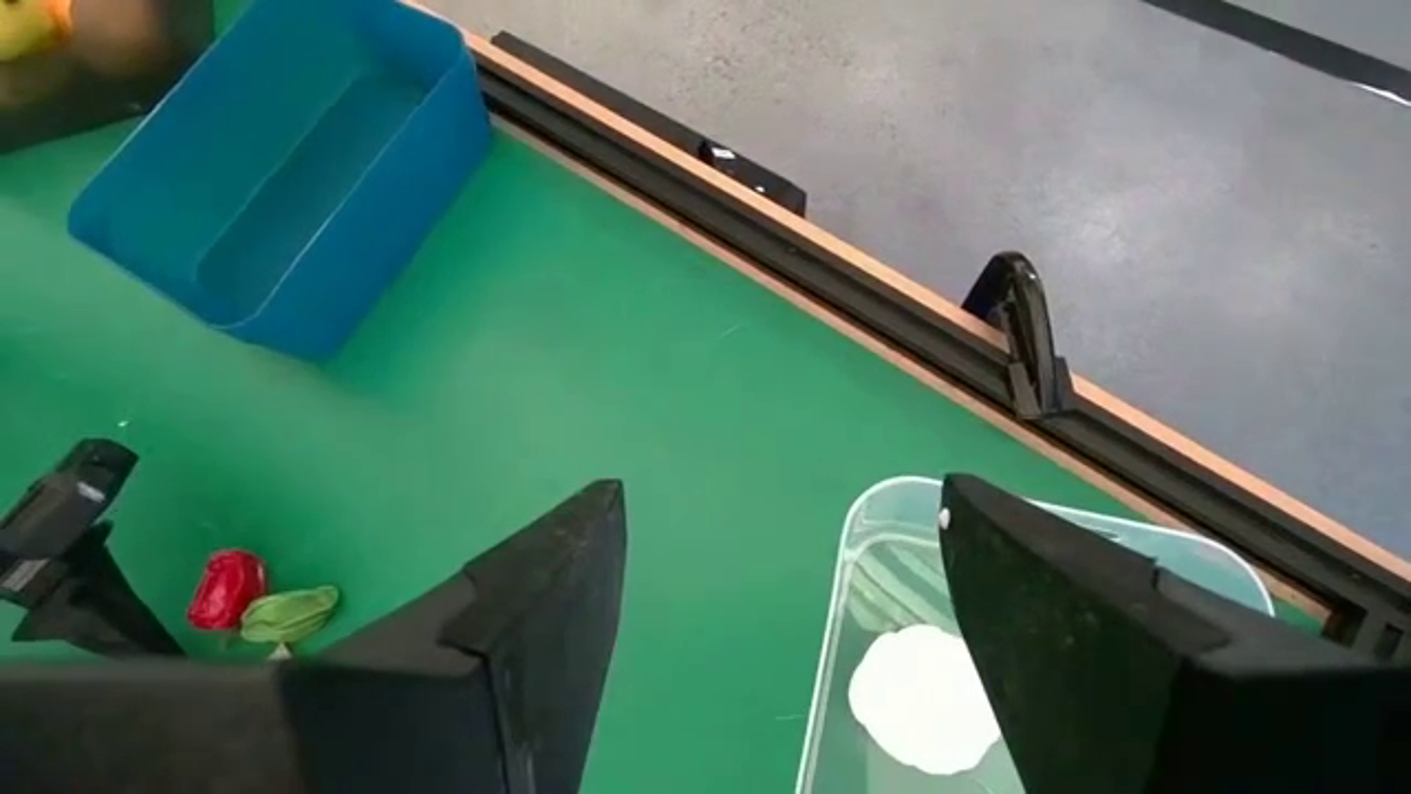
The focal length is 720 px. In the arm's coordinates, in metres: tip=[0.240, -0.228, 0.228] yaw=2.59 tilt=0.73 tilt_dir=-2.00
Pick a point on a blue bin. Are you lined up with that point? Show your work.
Blue bin: pixel (272, 195)
Going straight down, the gripper lands at: (784, 615)
Gap right in the image ≈ -0.285 m
Gap up in the image ≈ 0.232 m
Image right, in the arm's axes = (cos(yaw), sin(yaw)) = (cos(2.59), sin(2.59)) = (-0.852, 0.524)
Image up, in the arm's axes = (-sin(yaw), cos(yaw)) = (-0.524, -0.852)
Move = gap right × image right + gap up × image up = -0.285 × (-0.852, 0.524) + 0.232 × (-0.524, -0.852) = (0.121, -0.347) m
Target = tip + move = (0.240, -0.228) + (0.121, -0.347) = (0.361, -0.575) m
Length of the move = √(0.121² + (-0.347)²) = 0.367 m
Lined up (within 0.02 m)? 0.367 ≥ 0.02, so no
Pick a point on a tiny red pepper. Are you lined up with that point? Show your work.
Tiny red pepper: pixel (232, 585)
Going straight down, the gripper lands at: (784, 615)
Gap right in the image ≈ -0.248 m
Gap up in the image ≈ 0.013 m
Image right, in the arm's axes = (cos(yaw), sin(yaw)) = (cos(2.59), sin(2.59)) = (-0.852, 0.524)
Image up, in the arm's axes = (-sin(yaw), cos(yaw)) = (-0.524, -0.852)
Move = gap right × image right + gap up × image up = -0.248 × (-0.852, 0.524) + 0.013 × (-0.524, -0.852) = (0.204, -0.141) m
Target = tip + move = (0.240, -0.228) + (0.204, -0.141) = (0.444, -0.369) m
Length of the move = √(0.204² + (-0.141)²) = 0.248 m
Lined up (within 0.02 m)? 0.248 ≥ 0.02, so no
